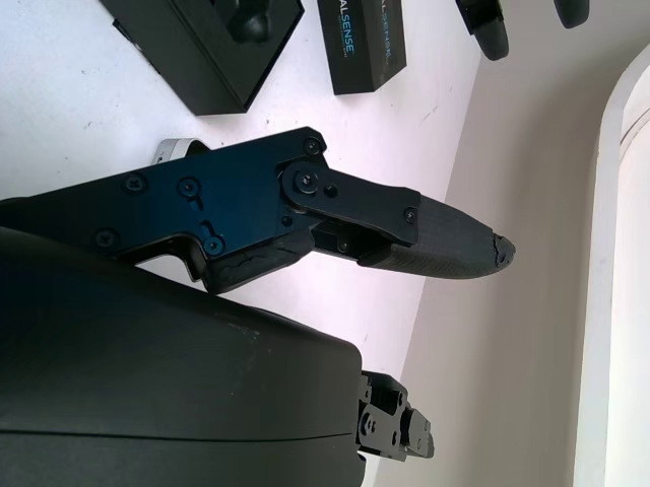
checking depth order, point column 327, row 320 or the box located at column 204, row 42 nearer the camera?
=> The box located at column 204, row 42
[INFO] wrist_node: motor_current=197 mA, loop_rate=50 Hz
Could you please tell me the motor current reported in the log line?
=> 197 mA
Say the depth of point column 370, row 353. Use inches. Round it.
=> 20 inches
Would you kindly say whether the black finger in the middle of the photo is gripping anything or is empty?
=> The black finger in the middle is not gripping anything.
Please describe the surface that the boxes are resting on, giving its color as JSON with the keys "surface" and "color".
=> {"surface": "flat tabletop-like surface", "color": "white"}
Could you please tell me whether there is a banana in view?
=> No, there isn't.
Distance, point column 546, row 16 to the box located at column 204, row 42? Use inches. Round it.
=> 33 inches
